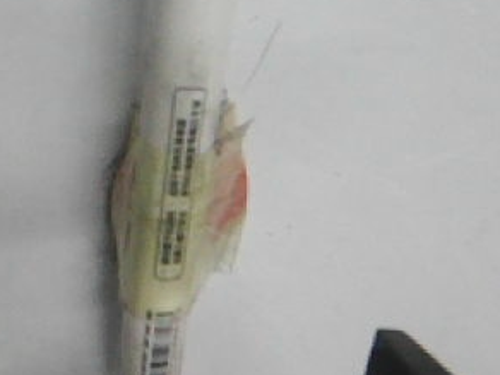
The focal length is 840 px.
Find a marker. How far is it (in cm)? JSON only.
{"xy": [163, 197], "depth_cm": 16.2}
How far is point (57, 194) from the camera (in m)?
0.187
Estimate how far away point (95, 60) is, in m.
0.175
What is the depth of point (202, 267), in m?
0.182
